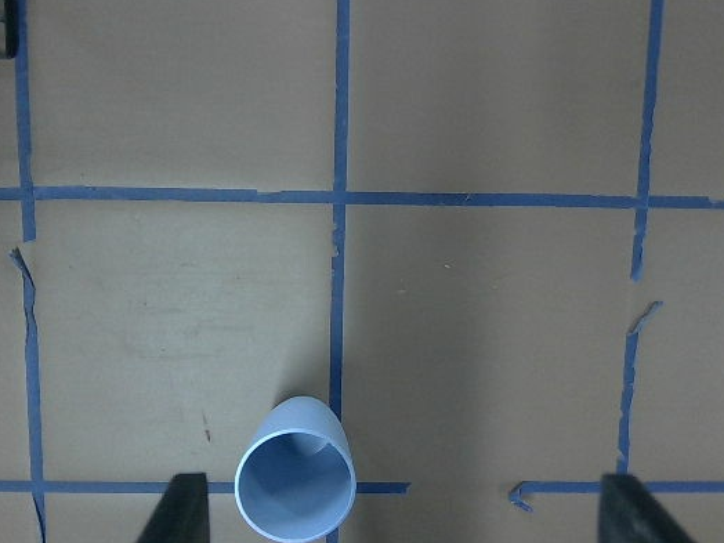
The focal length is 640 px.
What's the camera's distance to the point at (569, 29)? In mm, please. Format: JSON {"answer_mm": 492}
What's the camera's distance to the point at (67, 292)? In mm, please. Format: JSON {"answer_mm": 500}
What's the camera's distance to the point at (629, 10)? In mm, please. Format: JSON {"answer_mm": 493}
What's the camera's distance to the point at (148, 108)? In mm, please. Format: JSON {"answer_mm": 484}
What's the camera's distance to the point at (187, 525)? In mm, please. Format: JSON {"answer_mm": 127}
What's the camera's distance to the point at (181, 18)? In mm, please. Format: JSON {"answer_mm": 476}
